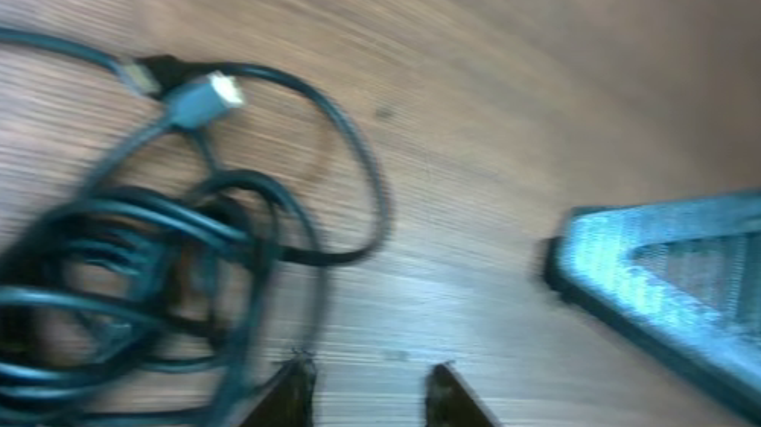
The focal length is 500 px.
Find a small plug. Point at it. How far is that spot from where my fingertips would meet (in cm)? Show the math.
Where the fingertips would meet: at (372, 386), depth ≈ 9.5 cm
Small plug: at (204, 98), depth ≈ 19.2 cm
Forward = object depth − fingertip depth = 19.2 − 9.5 = 9.7 cm
Right of the fingertips ≈ -6.6 cm
Down from the fingertips ≈ -7.9 cm
Straight-line distance = √(forward² + right² + down²) = √(9.7² + (-6.6)² + (-7.9)²) = 14.1 cm
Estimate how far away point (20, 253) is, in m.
0.18
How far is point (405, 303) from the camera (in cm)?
27.5
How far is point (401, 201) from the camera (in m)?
0.27
